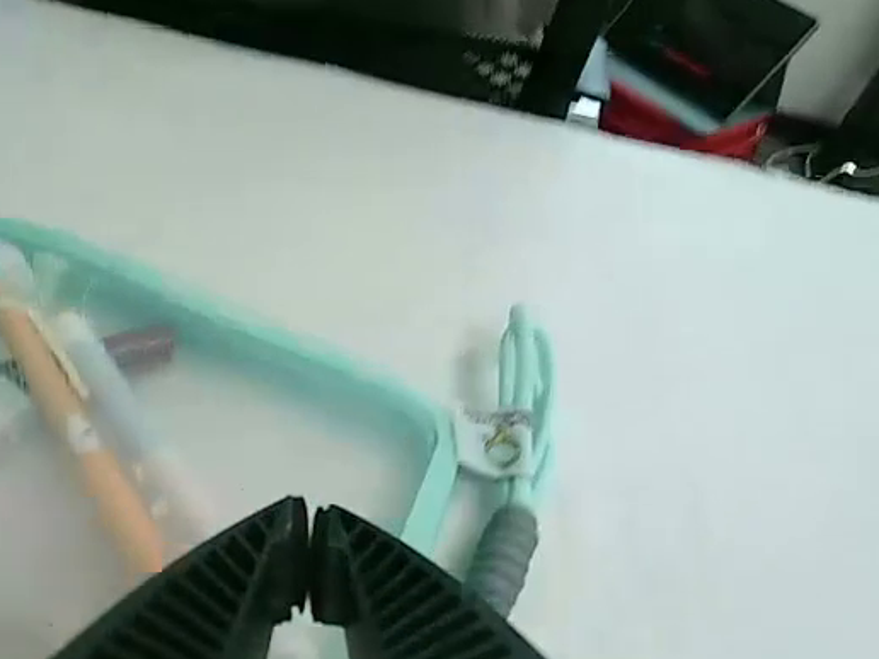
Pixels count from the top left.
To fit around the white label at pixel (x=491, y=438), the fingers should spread 26 mm.
